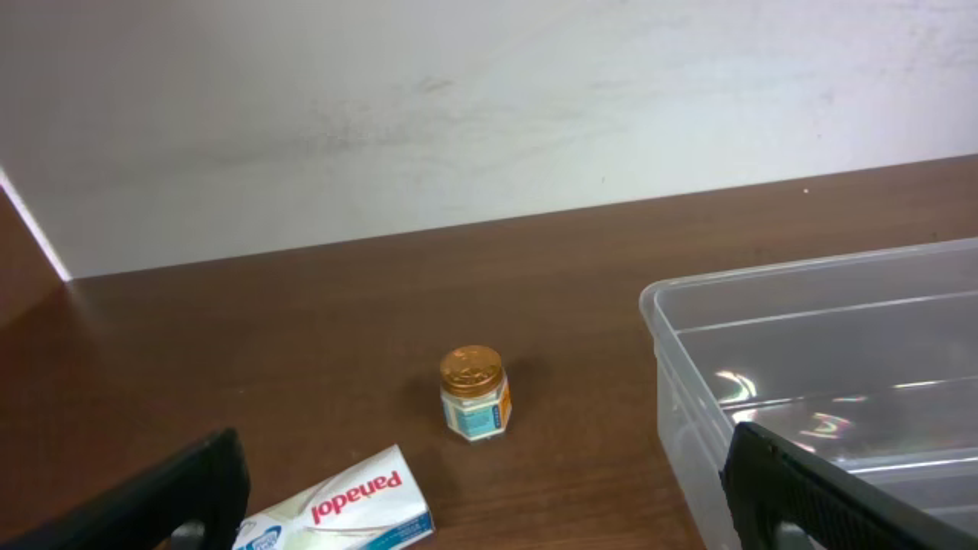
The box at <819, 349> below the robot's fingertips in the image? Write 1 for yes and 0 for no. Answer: 0
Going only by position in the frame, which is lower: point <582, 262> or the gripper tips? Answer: the gripper tips
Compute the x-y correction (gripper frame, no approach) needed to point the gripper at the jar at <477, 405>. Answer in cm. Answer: 0.7 cm to the left, 13.5 cm down
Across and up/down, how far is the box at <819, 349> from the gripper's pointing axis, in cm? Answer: 20.0 cm to the right, 9.8 cm down
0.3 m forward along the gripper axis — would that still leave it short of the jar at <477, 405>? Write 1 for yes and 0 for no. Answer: 0
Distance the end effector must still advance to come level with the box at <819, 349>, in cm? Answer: 17.8 cm
